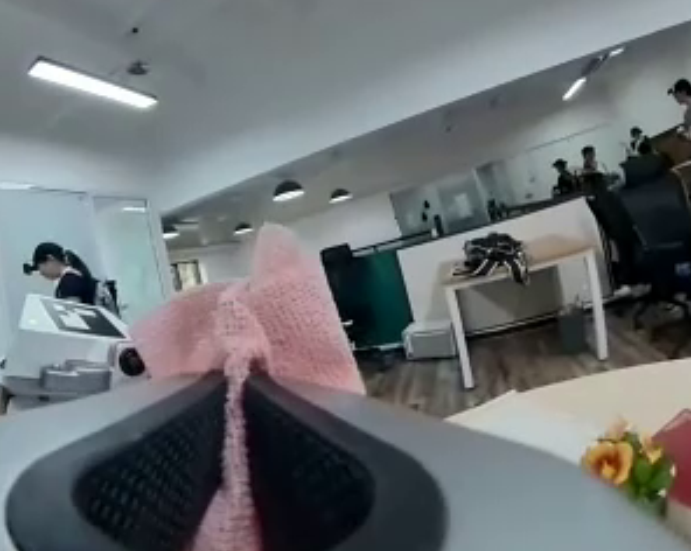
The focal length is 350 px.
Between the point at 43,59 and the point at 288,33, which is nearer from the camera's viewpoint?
the point at 43,59

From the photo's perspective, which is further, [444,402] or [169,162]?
[169,162]

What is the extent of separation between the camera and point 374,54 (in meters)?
3.181

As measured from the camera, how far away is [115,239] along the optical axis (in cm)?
341.9

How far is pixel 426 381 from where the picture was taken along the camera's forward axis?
280.5 cm

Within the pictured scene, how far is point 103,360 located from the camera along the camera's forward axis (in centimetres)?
18.4

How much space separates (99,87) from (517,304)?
401.3 centimetres

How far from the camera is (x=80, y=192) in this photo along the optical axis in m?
2.982

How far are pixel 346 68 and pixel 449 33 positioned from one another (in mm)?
1083

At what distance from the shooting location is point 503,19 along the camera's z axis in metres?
2.851

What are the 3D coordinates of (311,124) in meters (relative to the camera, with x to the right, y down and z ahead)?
(-0.304, -1.563, 3.468)

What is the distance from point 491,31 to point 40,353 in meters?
3.938

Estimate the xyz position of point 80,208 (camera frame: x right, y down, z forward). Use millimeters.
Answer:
(-2774, -623, 2984)

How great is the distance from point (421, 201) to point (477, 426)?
6.470m

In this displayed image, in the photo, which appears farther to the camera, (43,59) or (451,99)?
(451,99)

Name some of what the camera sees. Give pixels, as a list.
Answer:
- pink cloth (241, 360)

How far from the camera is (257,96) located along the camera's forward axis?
140.32 inches

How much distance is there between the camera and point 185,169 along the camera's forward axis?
156.09 inches
